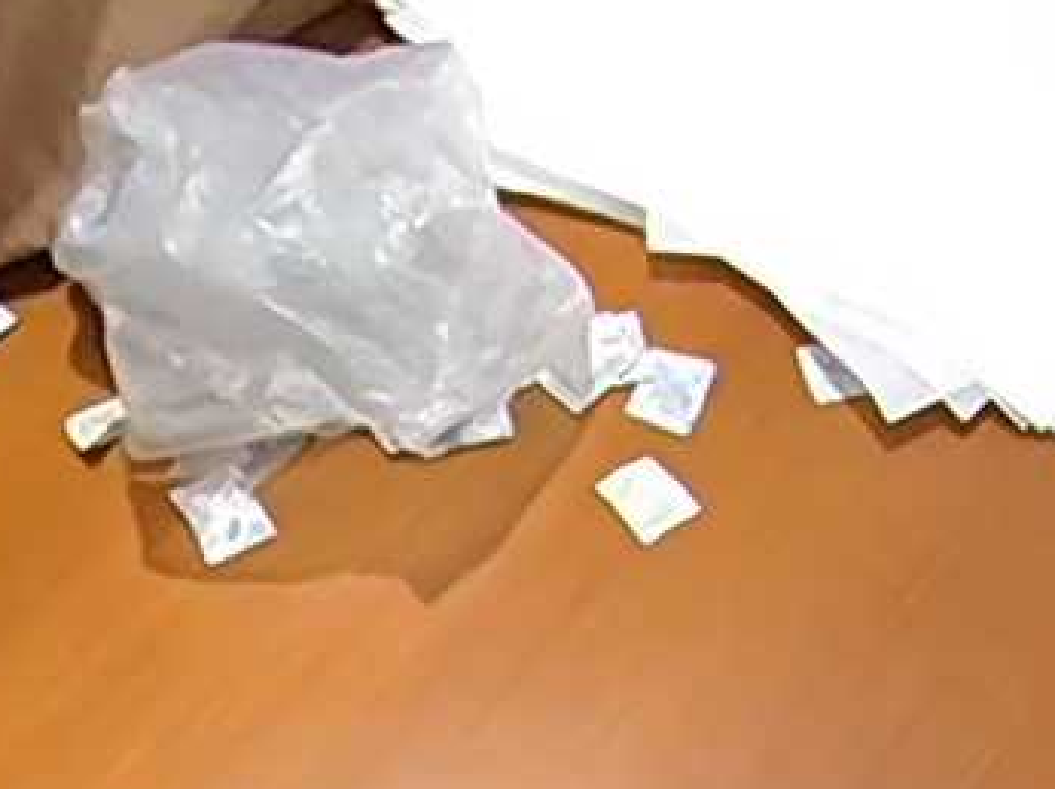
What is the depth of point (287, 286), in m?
0.656
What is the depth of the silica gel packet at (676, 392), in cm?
77.3
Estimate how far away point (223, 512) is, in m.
0.722
